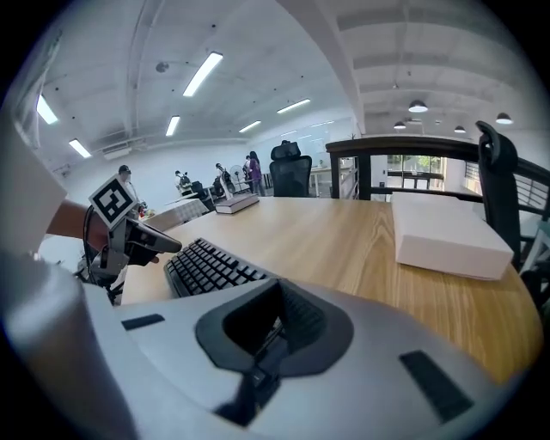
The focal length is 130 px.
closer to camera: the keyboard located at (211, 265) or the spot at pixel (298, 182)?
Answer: The keyboard located at (211, 265)
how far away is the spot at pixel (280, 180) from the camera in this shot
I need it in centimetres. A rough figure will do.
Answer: 147 cm
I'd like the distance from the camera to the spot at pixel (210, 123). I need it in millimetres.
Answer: 4497 mm
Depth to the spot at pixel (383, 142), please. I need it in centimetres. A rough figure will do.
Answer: 41 cm
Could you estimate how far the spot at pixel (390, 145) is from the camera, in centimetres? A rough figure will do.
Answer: 40 cm
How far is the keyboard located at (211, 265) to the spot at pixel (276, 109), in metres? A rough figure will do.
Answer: 6.29 m
